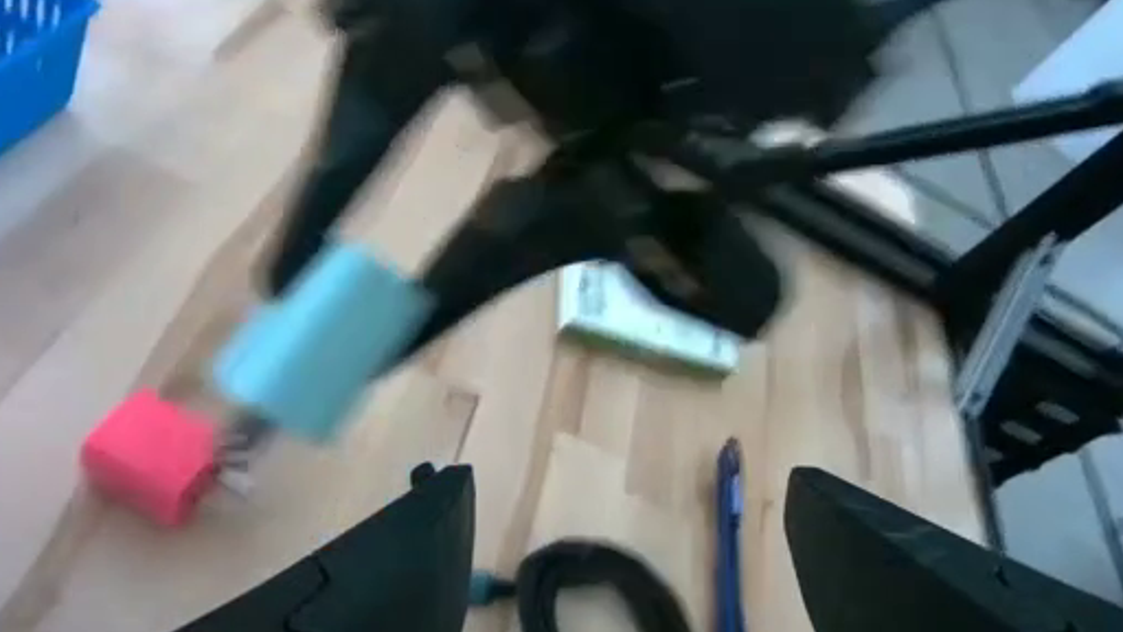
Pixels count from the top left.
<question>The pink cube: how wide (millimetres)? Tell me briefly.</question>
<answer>Somewhere near 42 mm.</answer>
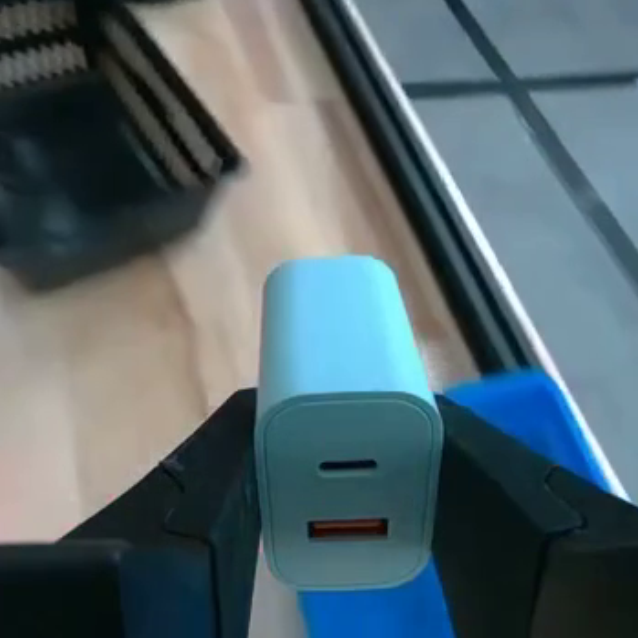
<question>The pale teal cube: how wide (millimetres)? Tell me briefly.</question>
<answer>Somewhere near 25 mm.</answer>
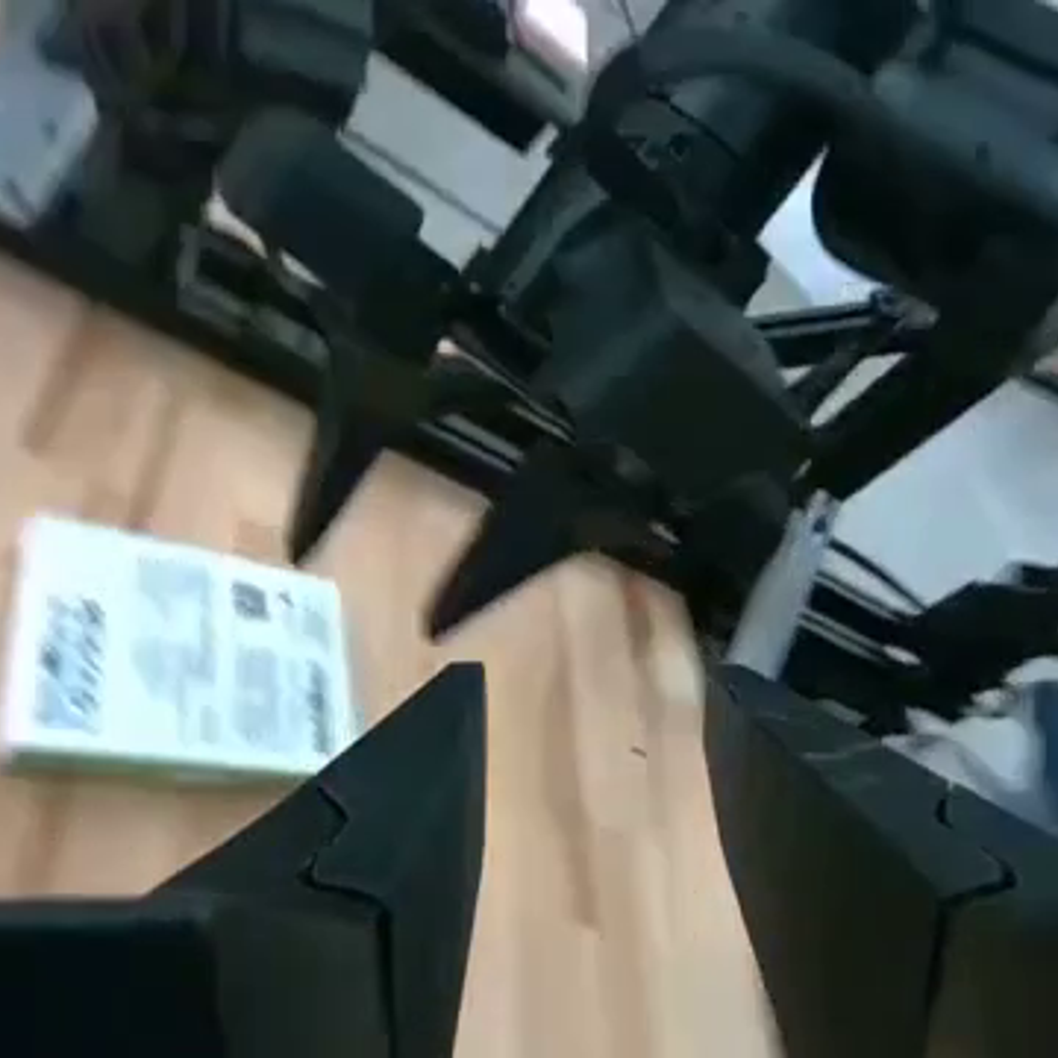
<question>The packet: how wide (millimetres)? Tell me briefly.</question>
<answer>Somewhere near 117 mm.</answer>
